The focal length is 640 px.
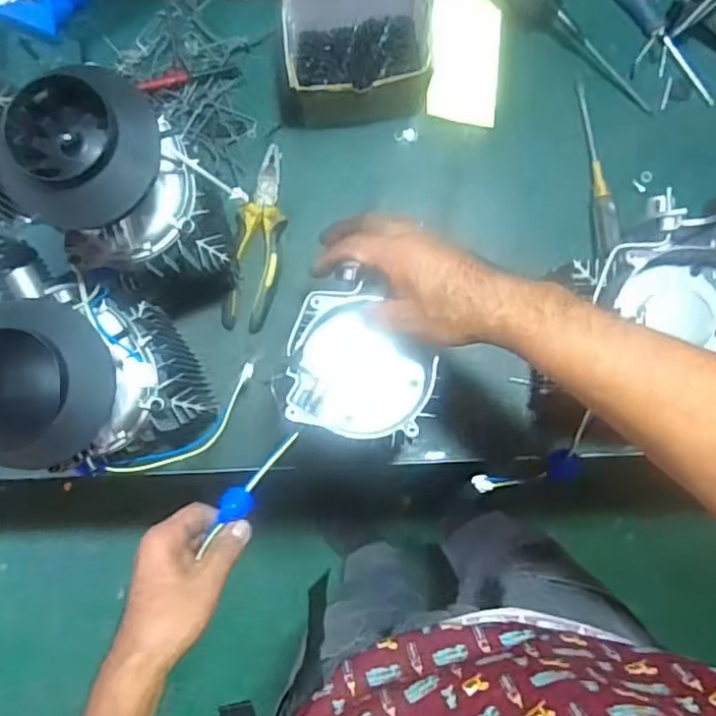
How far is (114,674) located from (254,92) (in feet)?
1.945

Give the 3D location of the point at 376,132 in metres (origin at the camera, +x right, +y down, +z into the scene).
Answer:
(0.019, -0.252, 0.716)

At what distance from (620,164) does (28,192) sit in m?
0.598

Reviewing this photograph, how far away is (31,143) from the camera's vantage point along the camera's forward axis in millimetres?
405

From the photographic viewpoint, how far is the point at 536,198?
2.283 ft

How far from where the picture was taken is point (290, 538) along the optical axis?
4.786ft

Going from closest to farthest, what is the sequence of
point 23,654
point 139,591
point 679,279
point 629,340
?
point 629,340 → point 139,591 → point 679,279 → point 23,654

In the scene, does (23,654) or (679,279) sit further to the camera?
(23,654)

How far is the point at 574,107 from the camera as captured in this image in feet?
2.317

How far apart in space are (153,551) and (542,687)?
0.988 ft

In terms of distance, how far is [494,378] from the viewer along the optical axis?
713mm

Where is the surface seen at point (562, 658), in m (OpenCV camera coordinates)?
(0.105, 0.156, 0.343)

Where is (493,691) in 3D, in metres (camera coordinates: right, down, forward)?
(0.066, 0.165, 0.324)

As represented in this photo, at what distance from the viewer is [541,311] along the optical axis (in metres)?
0.419

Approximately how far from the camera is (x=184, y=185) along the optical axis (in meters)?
0.498

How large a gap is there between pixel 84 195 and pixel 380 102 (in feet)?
1.333

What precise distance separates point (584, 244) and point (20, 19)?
63.8 cm

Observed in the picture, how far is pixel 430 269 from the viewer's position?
45.1 cm

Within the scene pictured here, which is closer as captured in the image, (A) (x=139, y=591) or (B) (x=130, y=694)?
(B) (x=130, y=694)

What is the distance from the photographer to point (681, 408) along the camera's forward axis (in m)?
0.358

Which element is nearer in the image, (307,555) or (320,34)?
(320,34)

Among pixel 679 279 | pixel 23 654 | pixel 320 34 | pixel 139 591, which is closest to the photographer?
pixel 139 591

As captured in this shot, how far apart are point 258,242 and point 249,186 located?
0.065 m
